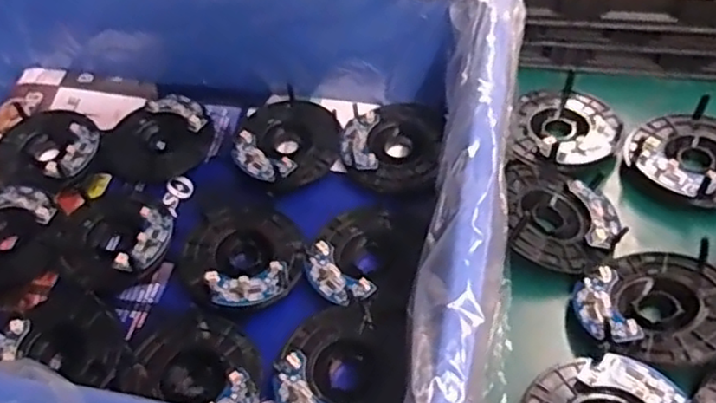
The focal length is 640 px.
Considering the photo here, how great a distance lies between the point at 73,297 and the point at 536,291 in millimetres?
367

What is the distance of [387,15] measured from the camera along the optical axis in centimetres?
55.1

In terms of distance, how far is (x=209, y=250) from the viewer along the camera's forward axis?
521 mm

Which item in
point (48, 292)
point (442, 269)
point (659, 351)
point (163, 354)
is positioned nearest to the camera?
point (442, 269)

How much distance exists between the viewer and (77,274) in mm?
518

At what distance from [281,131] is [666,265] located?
342 millimetres

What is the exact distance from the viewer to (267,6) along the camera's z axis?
0.573 meters

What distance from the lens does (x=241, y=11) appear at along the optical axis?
0.578 metres

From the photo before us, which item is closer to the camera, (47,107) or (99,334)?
(99,334)

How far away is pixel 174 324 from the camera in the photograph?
0.480 m

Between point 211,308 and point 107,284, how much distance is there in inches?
3.83

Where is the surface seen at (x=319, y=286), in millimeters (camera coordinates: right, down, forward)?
(-31, 67, 492)

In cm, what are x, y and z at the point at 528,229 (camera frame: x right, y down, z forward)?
(12.6, 2.2, 48.7)

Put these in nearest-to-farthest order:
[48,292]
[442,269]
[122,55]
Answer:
[442,269] → [48,292] → [122,55]

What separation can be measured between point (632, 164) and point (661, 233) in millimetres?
60

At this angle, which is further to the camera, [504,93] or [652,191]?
[652,191]

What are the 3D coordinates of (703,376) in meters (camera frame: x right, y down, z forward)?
(0.219, 0.112, 0.415)

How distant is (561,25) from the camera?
622mm

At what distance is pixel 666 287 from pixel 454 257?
189 mm

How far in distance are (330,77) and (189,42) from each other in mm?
141

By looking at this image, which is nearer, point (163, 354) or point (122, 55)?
point (163, 354)

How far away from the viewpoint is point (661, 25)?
2.013ft

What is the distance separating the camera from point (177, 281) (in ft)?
1.684
